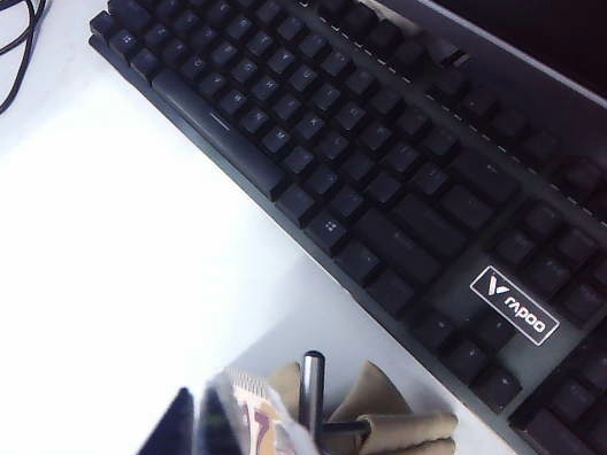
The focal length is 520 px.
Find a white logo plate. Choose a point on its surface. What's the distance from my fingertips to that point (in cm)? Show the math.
Where the fingertips would meet: at (196, 393), depth ≈ 9.6 cm
White logo plate: at (515, 305), depth ≈ 26.1 cm
Ahead = object depth - fingertip depth = 26.1 - 9.6 = 16.5 cm
Right of the fingertips ≈ 14.3 cm
Down from the fingertips ≈ 2.0 cm
Total distance = √(ahead² + right² + down²) = √(16.5² + 14.3² + 2.0²) = 21.9 cm
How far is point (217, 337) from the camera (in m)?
0.323
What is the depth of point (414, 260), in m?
0.273
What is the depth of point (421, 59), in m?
0.297
